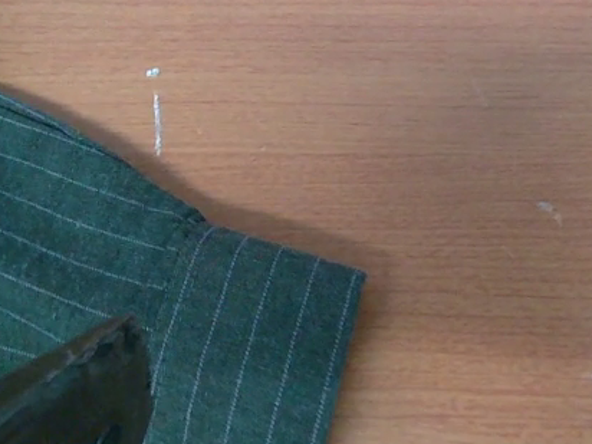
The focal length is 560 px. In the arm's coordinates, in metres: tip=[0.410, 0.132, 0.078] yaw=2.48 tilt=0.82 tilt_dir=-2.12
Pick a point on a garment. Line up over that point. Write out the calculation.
Garment: at (51, 240)
Where the gripper would land: (418, 344)
Gap right in the picture ~ -0.111 m
Gap up in the picture ~ 0.030 m
Picture right, in the arm's axes = (cos(yaw), sin(yaw)) = (cos(2.48), sin(2.48)) = (-0.789, 0.614)
Picture up, in the arm's axes = (-sin(yaw), cos(yaw)) = (-0.614, -0.789)
Move = gap right * picture right + gap up * picture up = -0.111 * (-0.789, 0.614) + 0.030 * (-0.614, -0.789) = (0.069, -0.092) m
Target = tip + move = (0.410, 0.132) + (0.069, -0.092) = (0.479, 0.040) m
Length of the move = sqrt(0.069**2 + (-0.092)**2) = 0.115 m
Already lined up (within 0.02 m)? 0.115 >= 0.02, so no
